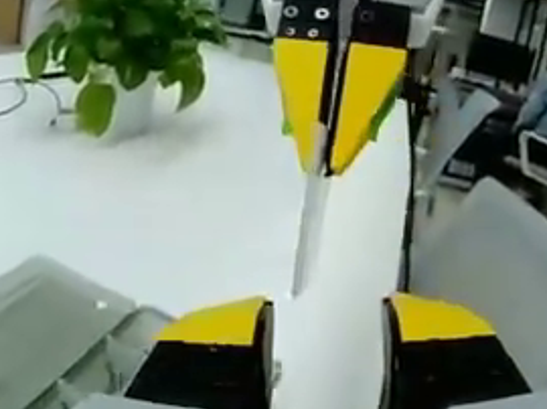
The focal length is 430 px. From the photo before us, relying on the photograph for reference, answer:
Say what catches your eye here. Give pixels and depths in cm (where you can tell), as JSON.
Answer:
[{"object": "potted plant", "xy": [124, 35], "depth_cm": 61.3}, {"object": "divider", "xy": [308, 233]}]

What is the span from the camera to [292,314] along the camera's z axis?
0.415 metres

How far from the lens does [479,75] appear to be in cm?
294.4

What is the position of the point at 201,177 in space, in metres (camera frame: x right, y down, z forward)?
(-0.112, -0.040, 0.659)

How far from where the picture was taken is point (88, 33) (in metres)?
0.604

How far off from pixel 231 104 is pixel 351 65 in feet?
3.244

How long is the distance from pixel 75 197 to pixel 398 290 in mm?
411

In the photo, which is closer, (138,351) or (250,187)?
(138,351)

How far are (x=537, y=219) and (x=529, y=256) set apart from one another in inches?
1.82

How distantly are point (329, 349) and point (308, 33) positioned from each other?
12.14 inches

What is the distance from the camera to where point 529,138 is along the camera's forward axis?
2.016 meters

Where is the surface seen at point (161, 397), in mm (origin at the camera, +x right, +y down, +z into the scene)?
(-21, 37, 73)

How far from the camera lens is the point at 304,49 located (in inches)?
5.56

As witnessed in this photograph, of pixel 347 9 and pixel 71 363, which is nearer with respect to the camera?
pixel 347 9

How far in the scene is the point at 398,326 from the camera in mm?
94

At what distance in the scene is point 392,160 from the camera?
0.933m

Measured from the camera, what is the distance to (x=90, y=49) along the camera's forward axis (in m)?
0.608

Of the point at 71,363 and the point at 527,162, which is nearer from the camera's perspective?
the point at 71,363
